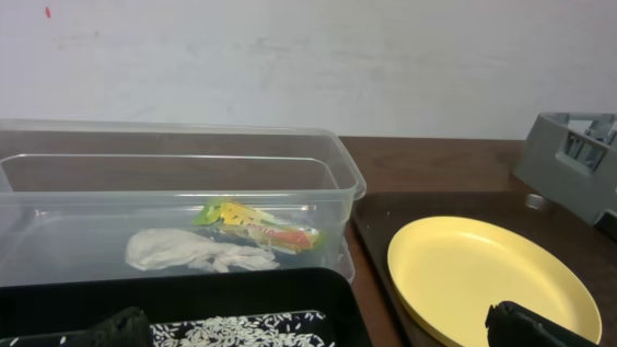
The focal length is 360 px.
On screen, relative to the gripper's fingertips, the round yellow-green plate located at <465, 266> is higher.
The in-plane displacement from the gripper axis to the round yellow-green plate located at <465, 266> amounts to 15.2 cm right and 15.0 cm down.
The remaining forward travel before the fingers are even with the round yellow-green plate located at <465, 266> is 22.3 cm.
